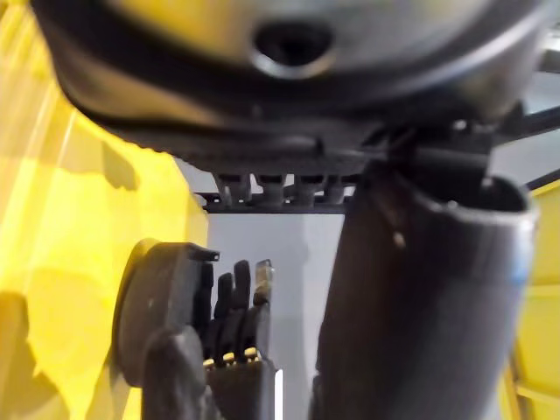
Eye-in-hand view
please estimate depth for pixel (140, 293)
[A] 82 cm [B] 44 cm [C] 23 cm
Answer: C
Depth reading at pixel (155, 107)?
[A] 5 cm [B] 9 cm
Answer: A
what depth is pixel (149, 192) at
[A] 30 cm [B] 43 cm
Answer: A
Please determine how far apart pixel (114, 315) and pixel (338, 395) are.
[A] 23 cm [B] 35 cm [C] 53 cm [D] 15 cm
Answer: A
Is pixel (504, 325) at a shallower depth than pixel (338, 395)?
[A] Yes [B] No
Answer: A
